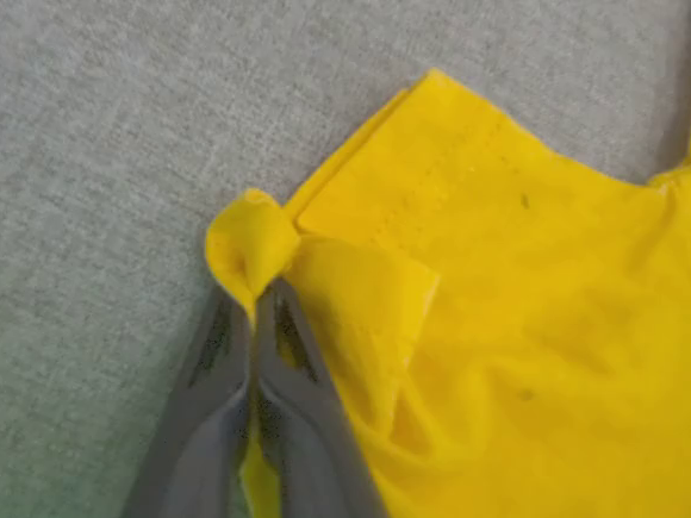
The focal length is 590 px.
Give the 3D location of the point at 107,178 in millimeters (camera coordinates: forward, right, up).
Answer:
(91, -39, 14)

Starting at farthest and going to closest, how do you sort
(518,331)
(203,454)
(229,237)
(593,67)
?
(593,67) > (518,331) > (229,237) > (203,454)

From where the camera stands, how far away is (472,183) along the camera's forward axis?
124 mm

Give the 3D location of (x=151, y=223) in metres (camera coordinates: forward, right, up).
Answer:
(0.093, -0.032, 0.006)

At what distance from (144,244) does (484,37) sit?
8.8 centimetres

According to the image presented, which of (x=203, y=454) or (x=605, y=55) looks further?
(x=605, y=55)

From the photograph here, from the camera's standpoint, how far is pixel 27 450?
0.081 m

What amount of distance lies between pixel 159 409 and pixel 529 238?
82mm

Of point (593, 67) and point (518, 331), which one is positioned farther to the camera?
point (593, 67)

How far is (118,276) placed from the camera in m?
0.090

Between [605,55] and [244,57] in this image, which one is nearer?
[244,57]

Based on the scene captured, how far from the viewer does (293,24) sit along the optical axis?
112 mm

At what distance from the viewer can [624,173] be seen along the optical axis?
0.479 ft

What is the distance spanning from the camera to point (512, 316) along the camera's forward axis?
12.4 centimetres

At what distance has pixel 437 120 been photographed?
121 millimetres

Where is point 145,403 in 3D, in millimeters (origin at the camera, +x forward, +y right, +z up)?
(89, -32, -23)

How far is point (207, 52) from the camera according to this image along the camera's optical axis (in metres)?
0.103

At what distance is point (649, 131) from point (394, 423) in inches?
3.84

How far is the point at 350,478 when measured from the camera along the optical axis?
68 millimetres

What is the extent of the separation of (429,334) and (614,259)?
49 millimetres

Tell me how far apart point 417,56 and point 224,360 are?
76mm

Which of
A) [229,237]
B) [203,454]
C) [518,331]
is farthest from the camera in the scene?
[518,331]
